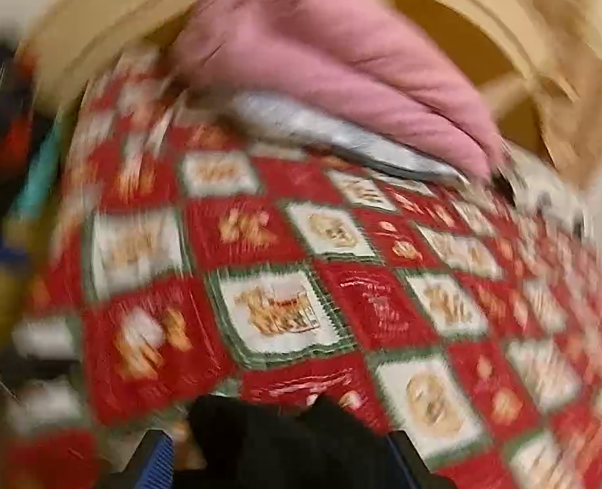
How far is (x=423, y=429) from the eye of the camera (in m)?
0.253

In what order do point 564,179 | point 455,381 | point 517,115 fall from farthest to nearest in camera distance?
point 564,179
point 517,115
point 455,381

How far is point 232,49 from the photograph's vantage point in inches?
18.27

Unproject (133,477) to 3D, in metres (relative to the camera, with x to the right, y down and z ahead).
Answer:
(-0.039, 0.053, 0.077)

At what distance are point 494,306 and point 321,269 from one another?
0.792ft

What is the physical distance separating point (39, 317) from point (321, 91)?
1.413ft

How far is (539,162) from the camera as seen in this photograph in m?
1.255

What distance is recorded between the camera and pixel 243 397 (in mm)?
228

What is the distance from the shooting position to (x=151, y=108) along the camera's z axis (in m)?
0.544

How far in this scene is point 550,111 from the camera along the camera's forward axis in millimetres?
1161

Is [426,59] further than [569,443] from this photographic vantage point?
Yes

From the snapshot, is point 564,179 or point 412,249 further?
point 564,179

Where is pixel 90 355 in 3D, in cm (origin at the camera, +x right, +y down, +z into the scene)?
(-13.6, 6.7, 23.0)

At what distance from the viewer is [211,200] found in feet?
1.286

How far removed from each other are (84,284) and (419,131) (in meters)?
0.525

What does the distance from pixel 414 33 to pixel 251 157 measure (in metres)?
0.353

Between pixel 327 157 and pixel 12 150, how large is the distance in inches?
18.81

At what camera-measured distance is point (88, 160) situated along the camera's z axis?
422 mm

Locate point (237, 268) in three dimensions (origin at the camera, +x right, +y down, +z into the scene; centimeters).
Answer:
(-5.1, 1.9, 32.4)

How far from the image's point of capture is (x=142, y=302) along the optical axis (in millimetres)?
271

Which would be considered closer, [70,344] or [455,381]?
[70,344]

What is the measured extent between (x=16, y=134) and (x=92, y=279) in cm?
41.2

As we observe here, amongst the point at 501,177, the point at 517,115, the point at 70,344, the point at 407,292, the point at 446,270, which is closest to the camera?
the point at 70,344
